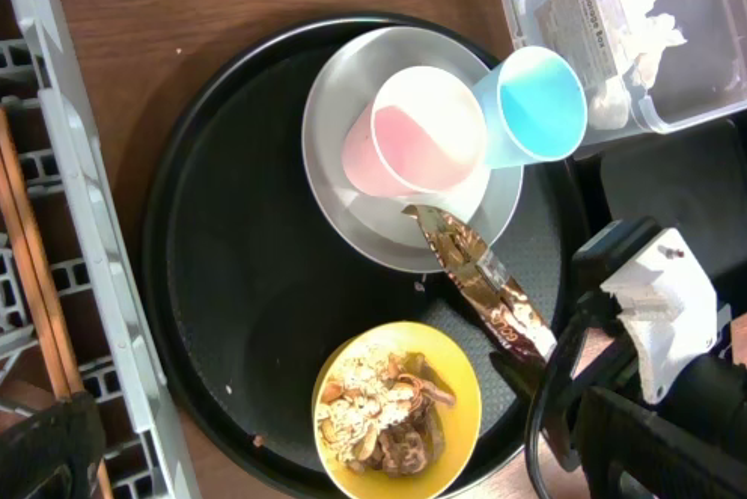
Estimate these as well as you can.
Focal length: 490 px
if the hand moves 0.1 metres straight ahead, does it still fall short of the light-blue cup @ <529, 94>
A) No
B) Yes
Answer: B)
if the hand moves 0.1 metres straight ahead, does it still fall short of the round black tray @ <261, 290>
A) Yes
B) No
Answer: A)
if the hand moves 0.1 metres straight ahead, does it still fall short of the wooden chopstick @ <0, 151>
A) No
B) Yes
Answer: B)
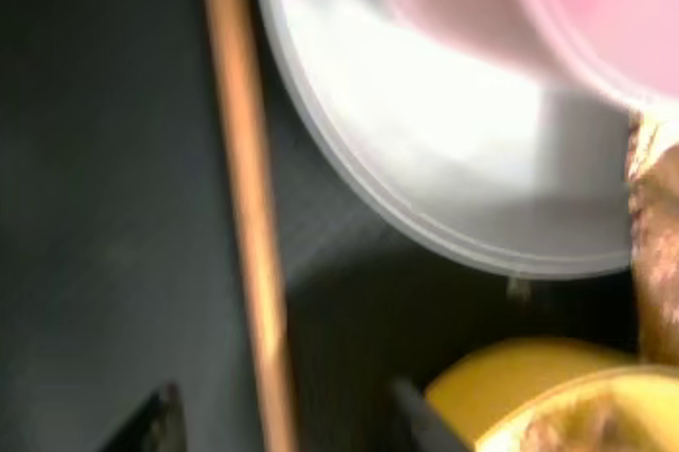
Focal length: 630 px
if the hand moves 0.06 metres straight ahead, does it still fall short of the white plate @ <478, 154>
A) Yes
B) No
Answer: A)
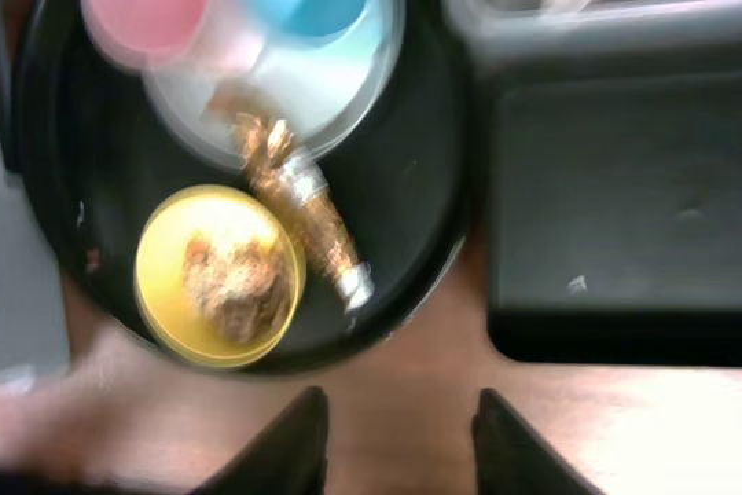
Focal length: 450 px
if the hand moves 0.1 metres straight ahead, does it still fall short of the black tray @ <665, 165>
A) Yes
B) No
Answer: A)
